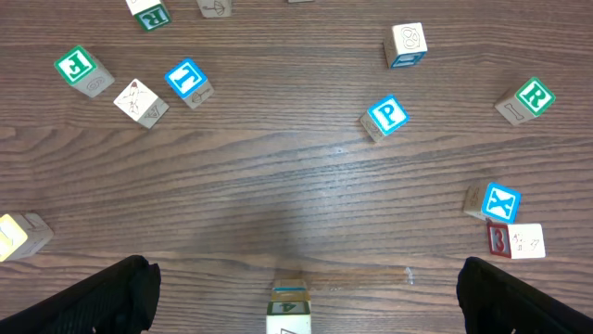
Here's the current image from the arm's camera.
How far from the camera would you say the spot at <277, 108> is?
0.307 m

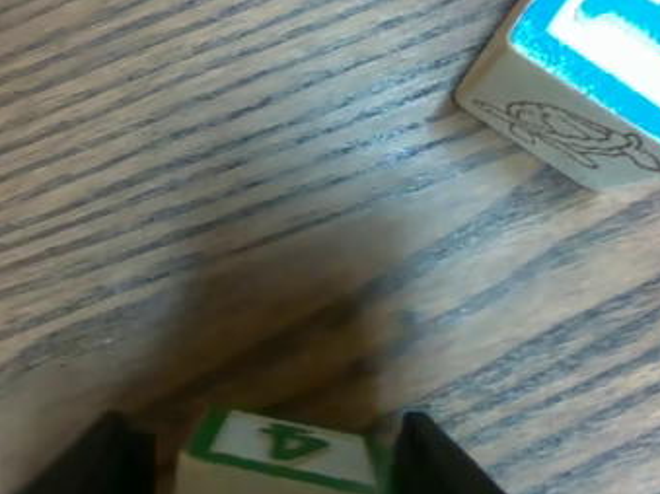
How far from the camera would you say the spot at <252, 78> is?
0.111 m

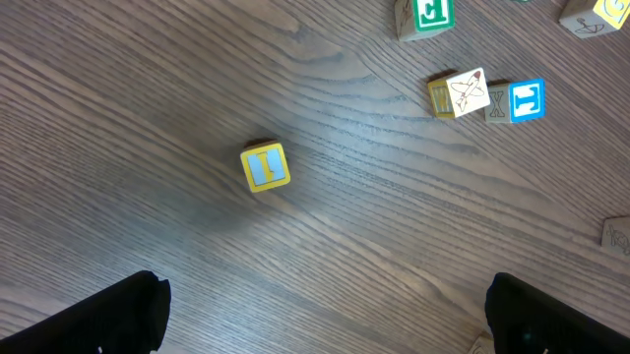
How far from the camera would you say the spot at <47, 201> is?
0.236 m

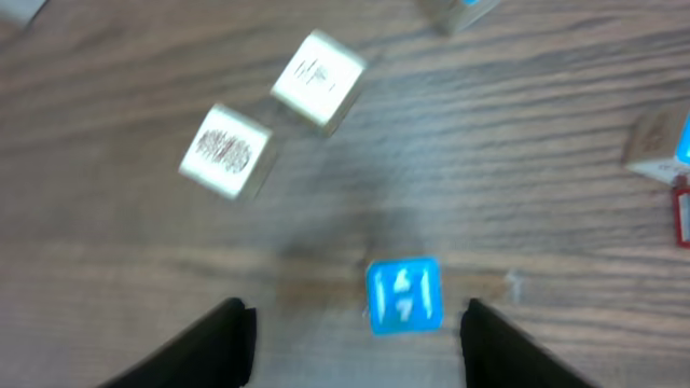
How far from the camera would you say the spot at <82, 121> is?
0.187 m

